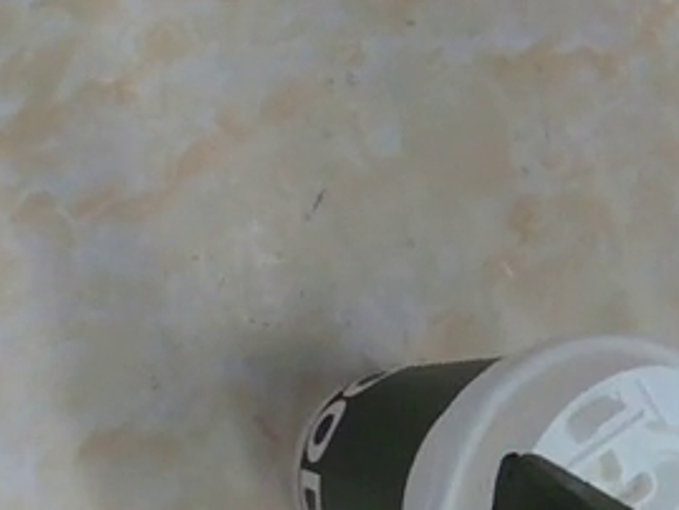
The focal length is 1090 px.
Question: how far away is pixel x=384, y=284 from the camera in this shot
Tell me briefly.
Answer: 349 millimeters from the camera.

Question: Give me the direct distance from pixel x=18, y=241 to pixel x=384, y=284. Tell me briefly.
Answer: I'd say 115 millimeters.

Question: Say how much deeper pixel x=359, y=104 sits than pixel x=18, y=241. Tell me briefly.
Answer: Approximately 48 millimeters.

